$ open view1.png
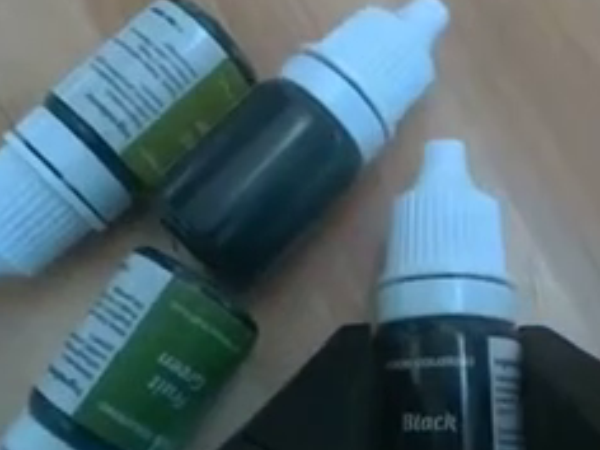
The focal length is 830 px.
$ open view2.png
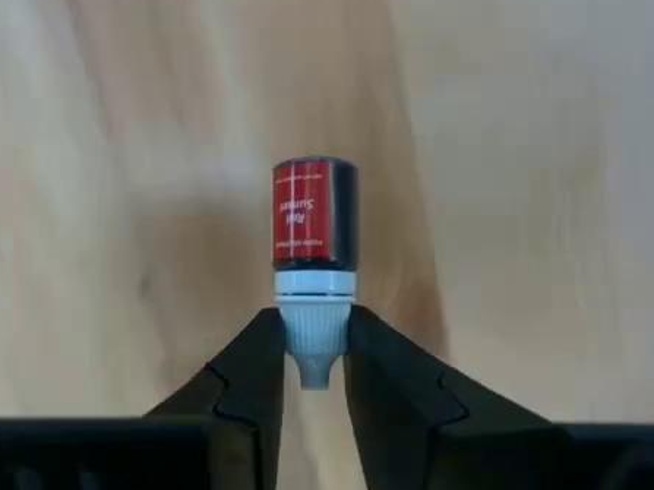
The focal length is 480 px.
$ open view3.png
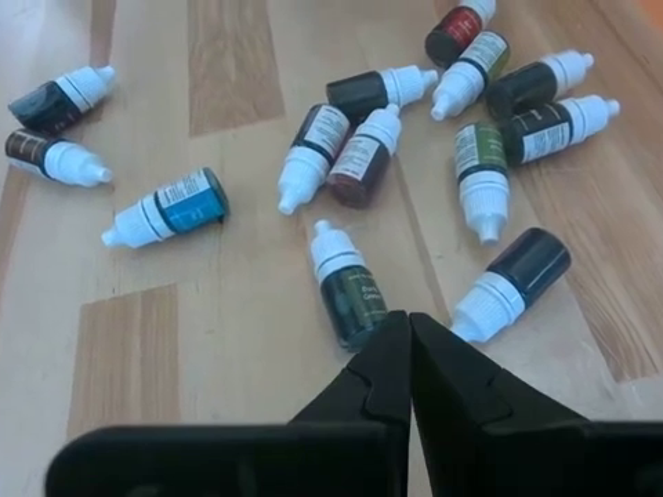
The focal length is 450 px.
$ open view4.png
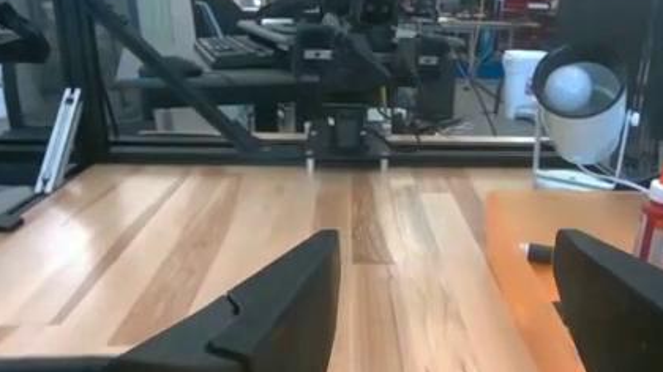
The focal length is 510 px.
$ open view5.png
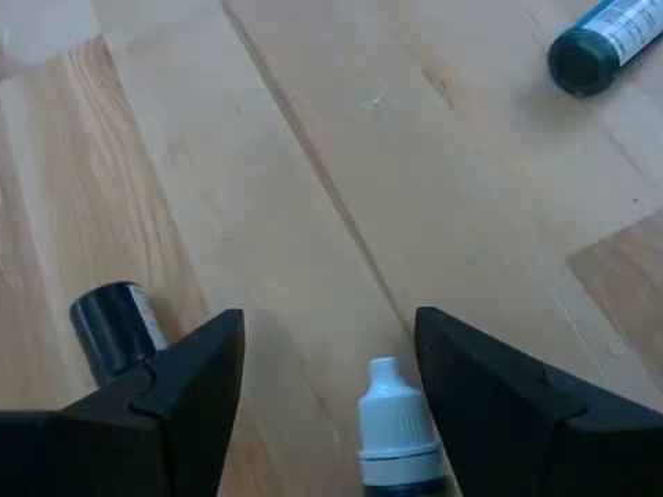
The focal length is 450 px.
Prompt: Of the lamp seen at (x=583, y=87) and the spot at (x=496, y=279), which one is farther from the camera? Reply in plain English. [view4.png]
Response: My answer is the lamp seen at (x=583, y=87).

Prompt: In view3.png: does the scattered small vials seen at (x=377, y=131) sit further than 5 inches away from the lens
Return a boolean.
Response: True

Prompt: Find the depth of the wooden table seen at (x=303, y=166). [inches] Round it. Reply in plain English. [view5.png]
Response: 5 inches, roughly.

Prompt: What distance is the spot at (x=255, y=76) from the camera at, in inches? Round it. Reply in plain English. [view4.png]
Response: Its depth is about 45 inches.

